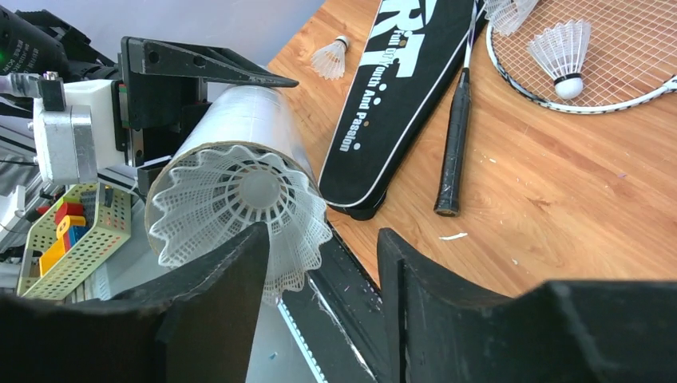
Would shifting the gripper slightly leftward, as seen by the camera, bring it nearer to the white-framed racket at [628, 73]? no
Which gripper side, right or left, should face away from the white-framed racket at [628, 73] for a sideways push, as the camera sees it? left
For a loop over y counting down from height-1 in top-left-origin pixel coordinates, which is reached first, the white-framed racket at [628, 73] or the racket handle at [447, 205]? the racket handle
